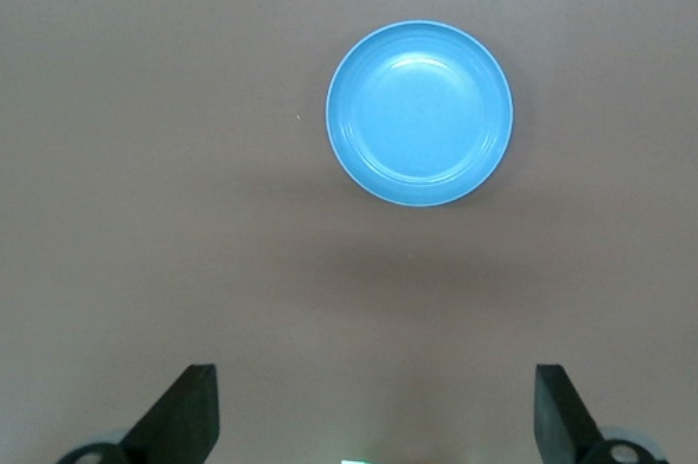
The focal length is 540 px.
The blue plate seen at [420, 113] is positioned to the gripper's right.
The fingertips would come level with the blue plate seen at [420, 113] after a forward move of 17.0 in.
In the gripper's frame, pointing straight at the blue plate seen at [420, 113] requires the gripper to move up.
